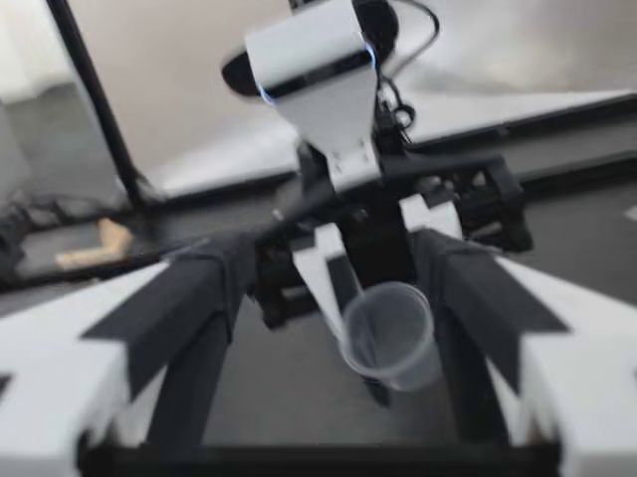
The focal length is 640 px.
Point (142, 85) and the point at pixel (388, 333): distance in millimeters? A rough figure will do. 705 mm.
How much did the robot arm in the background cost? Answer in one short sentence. The photo doesn't show what the robot arm cost, so I can't tell.
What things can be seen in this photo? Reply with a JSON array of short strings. ["robot arm", "round object with a pale rim", "gripper fingers", "cable", "dark surface", "small tan object", "dark upright pole"]
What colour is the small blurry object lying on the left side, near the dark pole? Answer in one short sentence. It is tan.
Does the point at pixel (388, 333) lie beyond 120 mm of the camera? Return a boolean. True
